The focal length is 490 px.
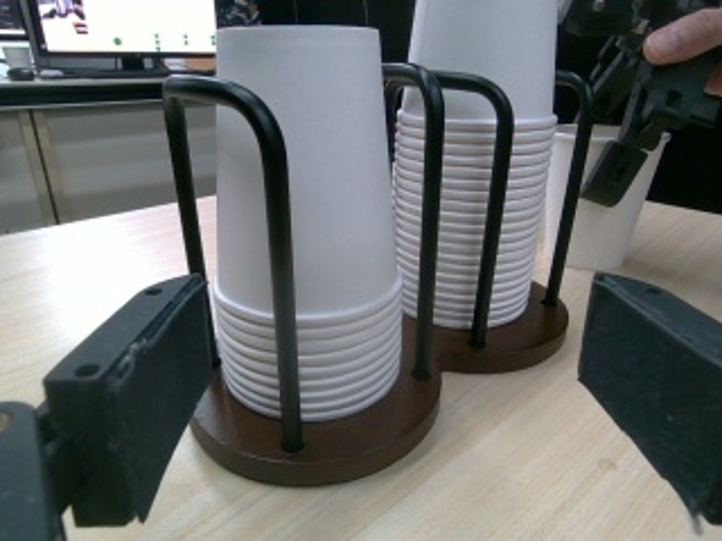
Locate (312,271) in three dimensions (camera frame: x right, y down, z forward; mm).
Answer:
(-16, 0, 161)

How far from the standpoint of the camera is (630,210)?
0.326 metres

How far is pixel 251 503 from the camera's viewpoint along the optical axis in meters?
0.159

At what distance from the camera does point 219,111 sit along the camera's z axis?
15.6 centimetres

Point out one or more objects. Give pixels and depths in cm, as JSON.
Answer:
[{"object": "holder", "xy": [344, 436], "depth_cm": 17.3}]

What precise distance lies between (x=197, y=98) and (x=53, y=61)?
190.3 cm

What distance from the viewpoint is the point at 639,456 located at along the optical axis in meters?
0.182

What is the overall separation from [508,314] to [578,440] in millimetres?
72

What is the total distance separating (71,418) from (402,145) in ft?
0.642

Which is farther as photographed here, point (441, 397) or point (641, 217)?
point (641, 217)

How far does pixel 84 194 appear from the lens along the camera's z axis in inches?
58.60

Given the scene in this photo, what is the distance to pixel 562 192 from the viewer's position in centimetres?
33.9

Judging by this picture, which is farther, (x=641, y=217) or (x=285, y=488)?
(x=641, y=217)

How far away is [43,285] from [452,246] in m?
0.267

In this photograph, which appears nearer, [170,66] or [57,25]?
[57,25]

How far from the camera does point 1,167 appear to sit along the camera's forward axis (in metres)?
1.325

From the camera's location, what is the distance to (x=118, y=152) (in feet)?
4.976

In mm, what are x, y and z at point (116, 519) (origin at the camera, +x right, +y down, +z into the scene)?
(-35, 36, 69)
